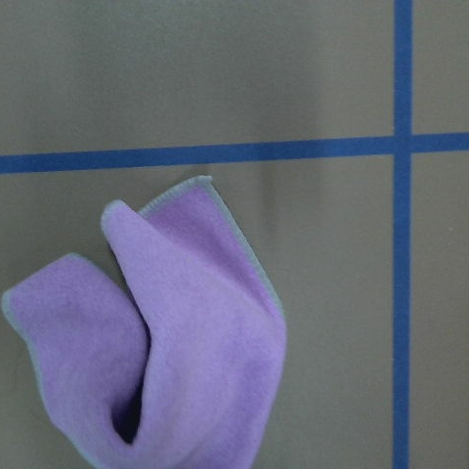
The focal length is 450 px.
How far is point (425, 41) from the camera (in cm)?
24.5
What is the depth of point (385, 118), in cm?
25.0
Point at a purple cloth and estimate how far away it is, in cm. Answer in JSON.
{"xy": [158, 376], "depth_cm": 18.1}
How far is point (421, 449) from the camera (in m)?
0.274
